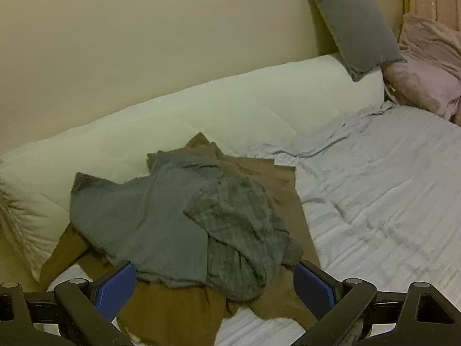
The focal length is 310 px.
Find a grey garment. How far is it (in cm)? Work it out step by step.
Pixel: (250, 241)
Endpoints: (208, 255), (275, 213)
Size in pixels = √((275 - 208)² + (255 - 213)²) = 79 px
Physical size ≈ 13.5 cm
Distance from the camera = focal length × physical size / size in pixels = 310 × 13.5 / 79 = 53.0 cm
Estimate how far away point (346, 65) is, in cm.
100.4
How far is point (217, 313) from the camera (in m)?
0.46
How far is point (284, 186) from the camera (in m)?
0.63
